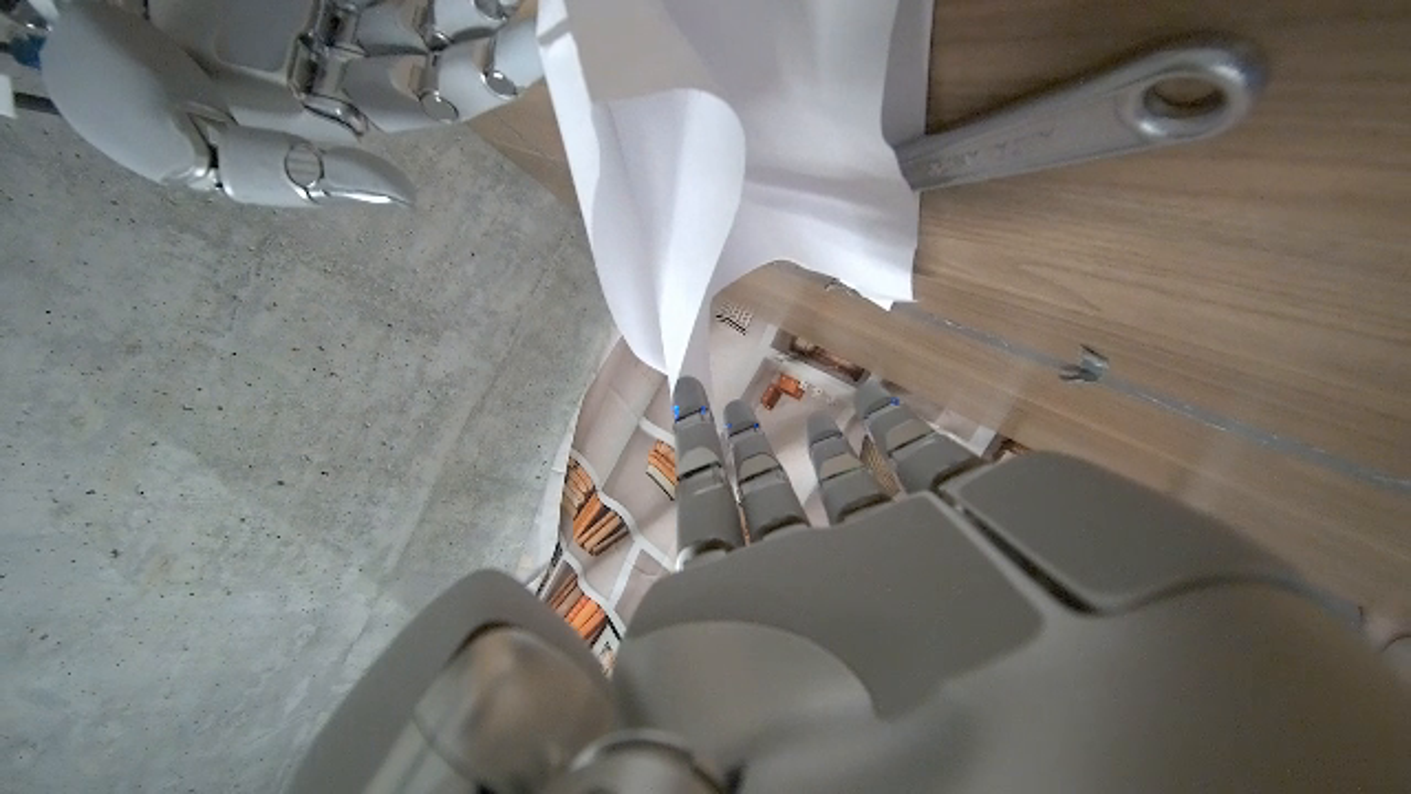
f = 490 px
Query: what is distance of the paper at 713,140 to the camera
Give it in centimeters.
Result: The camera sees the paper at 713,140 at a depth of 12.9 cm.
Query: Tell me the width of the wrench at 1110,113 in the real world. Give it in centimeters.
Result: Edge to edge, the wrench at 1110,113 spans 2.0 cm.
